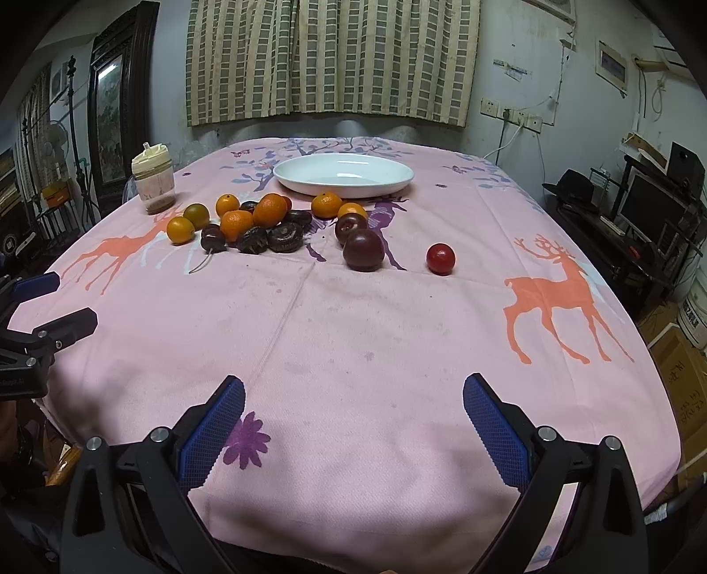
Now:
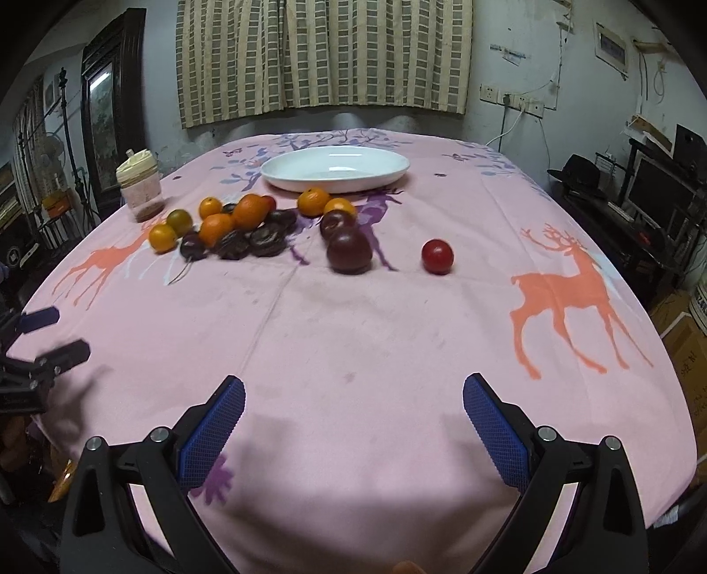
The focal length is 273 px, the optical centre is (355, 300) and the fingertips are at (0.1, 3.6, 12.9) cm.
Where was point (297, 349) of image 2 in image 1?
[320, 332]
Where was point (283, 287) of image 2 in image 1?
[303, 280]
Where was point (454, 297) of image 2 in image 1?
[454, 294]
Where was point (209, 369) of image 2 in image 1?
[237, 350]
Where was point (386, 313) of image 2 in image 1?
[396, 305]
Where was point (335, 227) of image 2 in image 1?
[350, 229]
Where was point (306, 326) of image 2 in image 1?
[327, 314]
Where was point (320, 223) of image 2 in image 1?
[335, 224]
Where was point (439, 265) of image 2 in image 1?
[442, 266]
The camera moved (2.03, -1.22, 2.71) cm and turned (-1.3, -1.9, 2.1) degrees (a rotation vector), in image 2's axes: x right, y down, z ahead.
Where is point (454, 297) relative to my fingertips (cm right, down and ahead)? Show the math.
Match in image 1: (454, 294)
Lens distortion: small
Without the rotation = (454, 294) rotated by (1.3, 1.9, -2.1) degrees = (464, 284)
Disparity in y = 284 - 297 = -13 px
Pixels from centre = 284 - 300 = -16 px
Depth = (focal length * move down - pixels from centre * move ahead) / disparity = (273 * (-1.22) - (-16) * 2.71) / (-13) = (-333.06 - (-43.36)) / (-13) = -289.7 / (-13) = 22.3 cm
Right of the camera ~ 8.4 cm
Down from the camera ~ -0.3 cm
Offset = (right, down, depth) - fingertips = (8.4, -0.3, 22.3) - (0.1, 3.6, 12.9) = (8.3, -3.9, 9.4) cm
Is that point where the fingertips would close? no
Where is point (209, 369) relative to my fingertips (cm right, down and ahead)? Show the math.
Match in image 1: (237, 350)
Lens distortion: too large to triangulate
Depth by eye ~ 16.3 cm
Right of the camera ~ -10.0 cm
Down from the camera ~ 4.7 cm
Offset = (right, down, depth) - fingertips = (-10.0, 4.7, 16.3) - (0.1, 3.6, 12.9) = (-10.1, 1.1, 3.4) cm
Is that point where the fingertips would close? no
